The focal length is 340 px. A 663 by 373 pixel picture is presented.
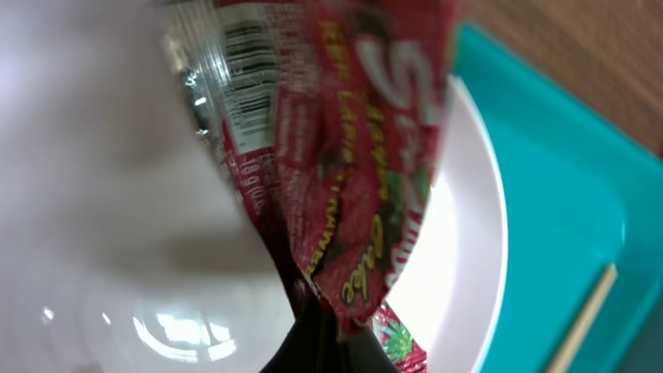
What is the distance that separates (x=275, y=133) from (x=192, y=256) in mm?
43

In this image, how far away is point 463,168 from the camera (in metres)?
0.12

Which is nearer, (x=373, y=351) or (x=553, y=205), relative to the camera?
(x=373, y=351)

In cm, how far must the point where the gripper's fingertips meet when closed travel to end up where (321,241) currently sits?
1.9

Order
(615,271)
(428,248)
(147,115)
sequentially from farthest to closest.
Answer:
(615,271)
(428,248)
(147,115)

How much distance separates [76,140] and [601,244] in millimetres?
209

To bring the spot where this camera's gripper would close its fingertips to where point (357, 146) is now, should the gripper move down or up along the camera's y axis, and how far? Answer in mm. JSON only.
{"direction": "up", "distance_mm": 45}

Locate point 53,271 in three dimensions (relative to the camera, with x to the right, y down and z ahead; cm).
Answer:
(-7.2, 2.2, 8.6)

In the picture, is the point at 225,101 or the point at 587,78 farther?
the point at 587,78

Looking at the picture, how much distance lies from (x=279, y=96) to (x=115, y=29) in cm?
4.2

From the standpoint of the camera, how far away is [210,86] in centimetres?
9.0

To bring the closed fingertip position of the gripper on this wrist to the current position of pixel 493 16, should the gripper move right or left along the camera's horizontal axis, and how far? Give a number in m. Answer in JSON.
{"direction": "right", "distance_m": 0.055}

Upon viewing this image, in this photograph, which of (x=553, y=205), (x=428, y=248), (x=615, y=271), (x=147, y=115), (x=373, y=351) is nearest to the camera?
(x=373, y=351)

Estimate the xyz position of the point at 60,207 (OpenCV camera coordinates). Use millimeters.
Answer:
(-70, 5, 85)

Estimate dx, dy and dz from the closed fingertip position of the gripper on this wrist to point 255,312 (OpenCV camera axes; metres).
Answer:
(-0.023, 0.005, 0.009)

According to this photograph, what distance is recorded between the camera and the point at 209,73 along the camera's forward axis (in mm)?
89

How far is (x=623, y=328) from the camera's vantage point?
0.525ft

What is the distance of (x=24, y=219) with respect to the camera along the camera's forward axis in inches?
3.26

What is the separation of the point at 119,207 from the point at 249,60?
5.3cm

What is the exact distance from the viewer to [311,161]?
9.5 cm

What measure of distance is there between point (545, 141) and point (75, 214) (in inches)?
6.05

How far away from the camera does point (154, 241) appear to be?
0.09 metres

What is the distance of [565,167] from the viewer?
5.31 inches

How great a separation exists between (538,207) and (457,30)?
0.264ft

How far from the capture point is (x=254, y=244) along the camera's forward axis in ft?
0.34

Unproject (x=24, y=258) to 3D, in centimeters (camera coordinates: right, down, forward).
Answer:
(-7.7, 1.8, 8.4)

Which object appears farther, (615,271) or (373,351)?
(615,271)
